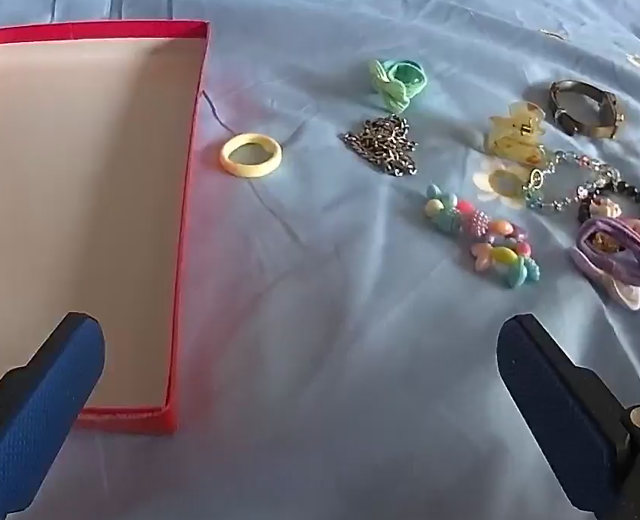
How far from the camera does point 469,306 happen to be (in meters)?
0.198

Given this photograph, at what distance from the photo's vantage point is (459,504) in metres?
0.143

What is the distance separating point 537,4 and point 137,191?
0.492 metres

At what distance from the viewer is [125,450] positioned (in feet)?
0.504

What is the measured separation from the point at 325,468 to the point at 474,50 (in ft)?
1.100

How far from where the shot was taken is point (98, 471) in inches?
5.76

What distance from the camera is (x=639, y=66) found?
1.295 feet

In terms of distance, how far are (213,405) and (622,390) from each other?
0.165 metres

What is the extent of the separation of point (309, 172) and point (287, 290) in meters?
0.081

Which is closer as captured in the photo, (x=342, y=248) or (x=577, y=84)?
(x=342, y=248)

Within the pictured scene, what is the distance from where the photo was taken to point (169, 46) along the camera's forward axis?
31.2cm

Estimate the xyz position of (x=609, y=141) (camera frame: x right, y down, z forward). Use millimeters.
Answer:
(220, -80, 299)

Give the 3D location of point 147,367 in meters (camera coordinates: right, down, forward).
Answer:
(-0.067, 0.044, 0.175)

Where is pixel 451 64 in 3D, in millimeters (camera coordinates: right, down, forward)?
(105, -150, 336)

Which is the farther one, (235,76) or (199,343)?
(235,76)

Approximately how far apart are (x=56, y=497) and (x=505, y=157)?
0.974ft

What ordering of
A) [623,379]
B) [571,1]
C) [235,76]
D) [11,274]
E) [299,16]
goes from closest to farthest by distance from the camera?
[623,379] < [11,274] < [235,76] < [299,16] < [571,1]

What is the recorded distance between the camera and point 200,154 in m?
0.258

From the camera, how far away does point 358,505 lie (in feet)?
0.472

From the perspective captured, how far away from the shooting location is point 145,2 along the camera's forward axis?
380mm

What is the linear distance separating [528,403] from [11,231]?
0.774 ft

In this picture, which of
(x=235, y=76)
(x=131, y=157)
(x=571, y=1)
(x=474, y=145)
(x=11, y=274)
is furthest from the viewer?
(x=571, y=1)
